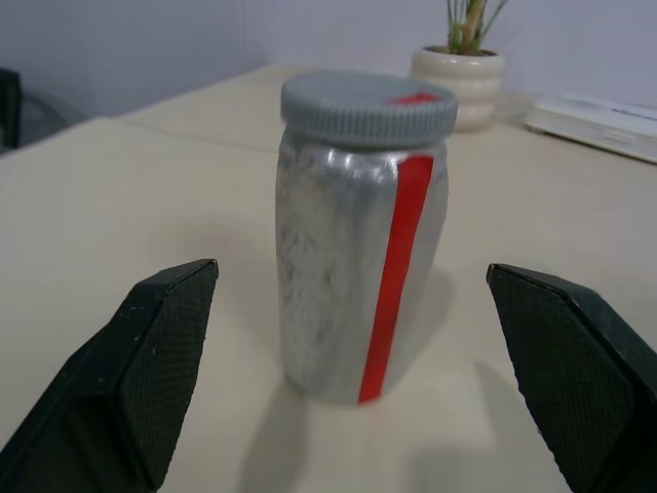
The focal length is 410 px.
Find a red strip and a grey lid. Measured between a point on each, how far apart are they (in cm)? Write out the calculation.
Red strip: pixel (416, 168), depth: about 10.0 cm
Grey lid: pixel (347, 108), depth: about 9.4 cm
Offset across the image: about 2.2 cm
Depth offset = 10.0 - 9.4 = 0.6 cm
Straight-line distance = sqrt(offset across the image^2 + depth offset^2) = sqrt(2.2^2 + 0.6^2) = 2.3 cm
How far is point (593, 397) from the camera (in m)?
0.065
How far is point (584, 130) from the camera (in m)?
0.400
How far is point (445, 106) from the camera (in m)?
0.101
